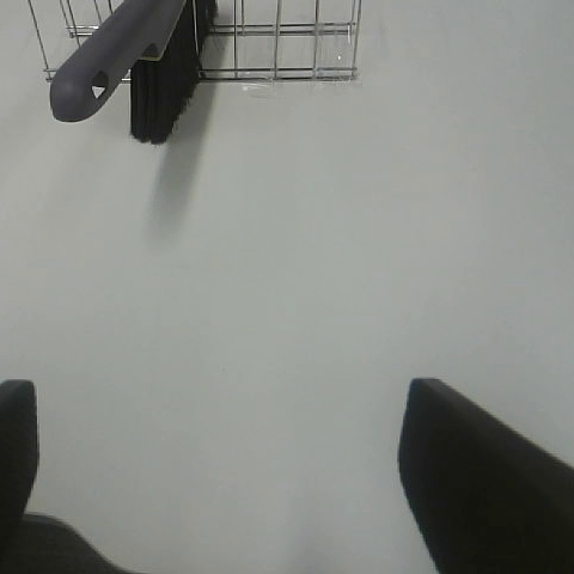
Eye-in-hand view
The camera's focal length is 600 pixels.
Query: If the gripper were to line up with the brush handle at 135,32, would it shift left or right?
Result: Left.
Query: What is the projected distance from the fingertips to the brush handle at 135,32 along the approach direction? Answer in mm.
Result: 337 millimetres.
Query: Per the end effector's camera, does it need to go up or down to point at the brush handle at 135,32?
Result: Up.
